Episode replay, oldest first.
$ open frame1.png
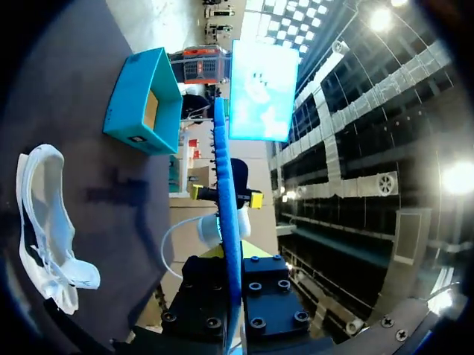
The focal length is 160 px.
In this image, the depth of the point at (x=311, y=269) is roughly 5.0 m.
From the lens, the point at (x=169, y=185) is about 1.8 m away.
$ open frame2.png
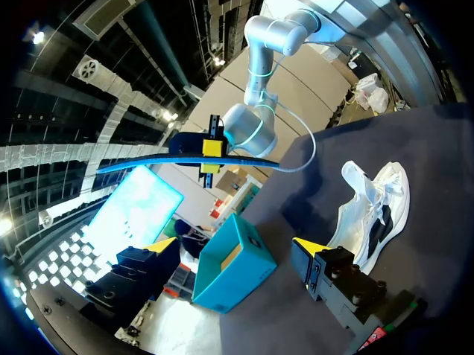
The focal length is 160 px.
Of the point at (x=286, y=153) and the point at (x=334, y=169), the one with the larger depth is the point at (x=286, y=153).
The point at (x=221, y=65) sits 6.0 m from the camera.
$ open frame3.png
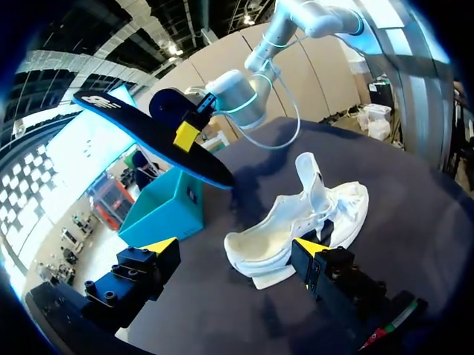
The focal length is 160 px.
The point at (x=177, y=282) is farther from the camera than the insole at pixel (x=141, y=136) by 0.2 m.
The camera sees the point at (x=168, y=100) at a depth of 0.2 m.
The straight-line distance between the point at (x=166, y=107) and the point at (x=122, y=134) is 1.4 m.
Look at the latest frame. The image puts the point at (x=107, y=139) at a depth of 1.1 m.
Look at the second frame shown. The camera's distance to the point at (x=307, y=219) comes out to 0.5 m.
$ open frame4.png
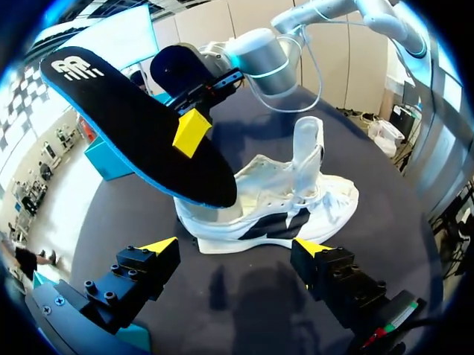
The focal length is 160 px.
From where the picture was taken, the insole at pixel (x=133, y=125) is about 0.1 m away.
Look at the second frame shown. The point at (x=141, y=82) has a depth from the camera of 3.9 m.
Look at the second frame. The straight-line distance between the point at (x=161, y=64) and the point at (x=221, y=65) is 3.0 m.
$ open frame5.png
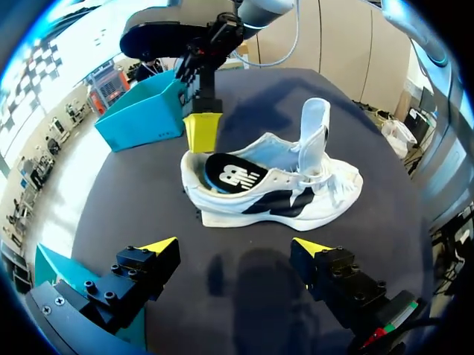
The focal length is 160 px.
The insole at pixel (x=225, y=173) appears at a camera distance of 0.2 m.
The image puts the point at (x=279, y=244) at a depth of 0.2 m.
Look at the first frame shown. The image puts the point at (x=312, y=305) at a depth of 4.2 m.
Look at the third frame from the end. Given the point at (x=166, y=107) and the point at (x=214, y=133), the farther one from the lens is the point at (x=214, y=133).
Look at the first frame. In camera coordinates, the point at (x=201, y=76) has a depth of 2.6 m.
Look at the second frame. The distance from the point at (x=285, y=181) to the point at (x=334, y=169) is 0.3 m.
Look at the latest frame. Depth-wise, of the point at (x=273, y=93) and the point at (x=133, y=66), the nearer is the point at (x=273, y=93).
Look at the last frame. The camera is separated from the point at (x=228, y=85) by 0.6 m.
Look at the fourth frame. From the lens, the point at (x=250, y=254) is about 0.2 m away.
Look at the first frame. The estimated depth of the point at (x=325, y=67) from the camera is 4.1 m.
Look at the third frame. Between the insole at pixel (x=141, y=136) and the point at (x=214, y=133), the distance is 1.7 m.
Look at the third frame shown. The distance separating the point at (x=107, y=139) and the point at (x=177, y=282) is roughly 1.4 m.
